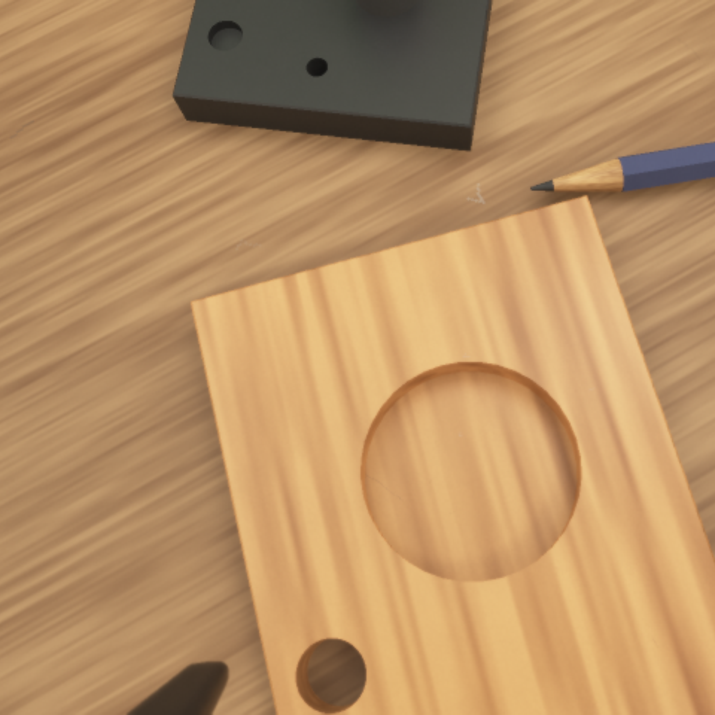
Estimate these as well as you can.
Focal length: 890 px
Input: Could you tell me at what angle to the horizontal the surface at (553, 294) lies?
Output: ~0°.
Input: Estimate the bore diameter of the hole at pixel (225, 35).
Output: ~0.9 centimeters.
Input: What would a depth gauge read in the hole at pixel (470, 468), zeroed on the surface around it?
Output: ~0.9 centimeters.
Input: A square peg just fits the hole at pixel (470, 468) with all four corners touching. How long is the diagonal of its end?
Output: ~4.9 centimeters.
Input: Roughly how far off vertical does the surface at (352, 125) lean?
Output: ~0°.
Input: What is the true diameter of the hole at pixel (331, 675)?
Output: ~1.5 centimeters.
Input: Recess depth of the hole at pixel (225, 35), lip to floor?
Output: ~0.3 centimeters.
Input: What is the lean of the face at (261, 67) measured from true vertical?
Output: ~90°.
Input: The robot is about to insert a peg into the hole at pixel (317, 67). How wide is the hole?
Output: ~0.6 centimeters.
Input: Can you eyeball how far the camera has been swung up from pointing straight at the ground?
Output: ~17°.
